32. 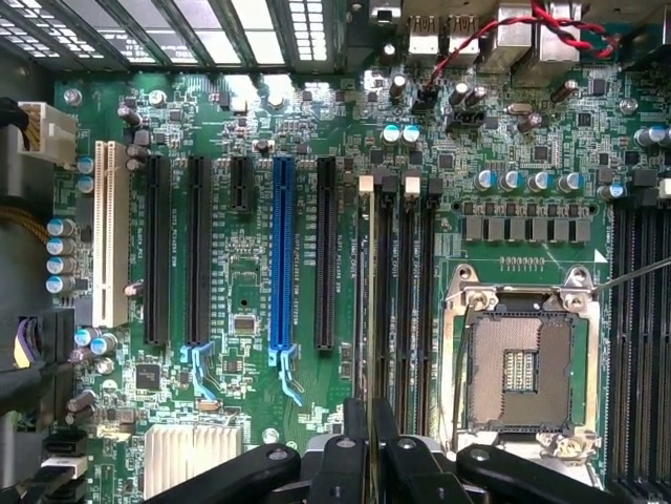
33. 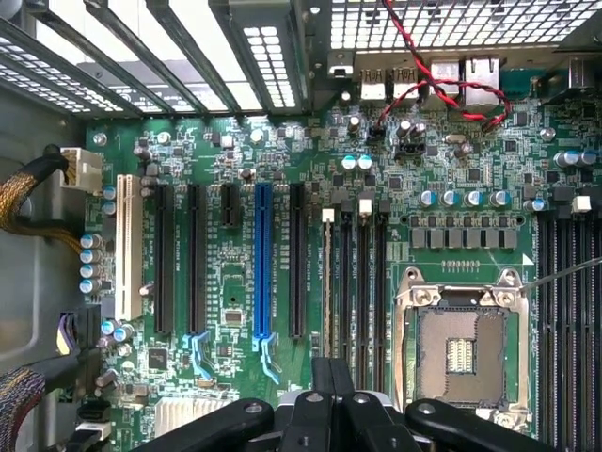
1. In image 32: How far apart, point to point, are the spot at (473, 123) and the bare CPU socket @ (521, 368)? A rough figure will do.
Roughly 120 mm.
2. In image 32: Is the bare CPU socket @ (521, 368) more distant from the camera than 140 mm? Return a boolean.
True
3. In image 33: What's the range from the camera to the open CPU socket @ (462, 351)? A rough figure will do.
About 215 mm from the camera.
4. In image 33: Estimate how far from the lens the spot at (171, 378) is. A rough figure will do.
It's 228 mm away.
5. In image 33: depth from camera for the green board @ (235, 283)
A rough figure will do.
That's 226 mm.
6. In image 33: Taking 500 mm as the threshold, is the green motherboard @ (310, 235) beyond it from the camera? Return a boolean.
False
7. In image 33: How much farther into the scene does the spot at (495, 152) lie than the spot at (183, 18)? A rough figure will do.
Close to 87 mm.
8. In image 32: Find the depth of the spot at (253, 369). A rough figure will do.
The camera is 203 mm from the spot at (253, 369).
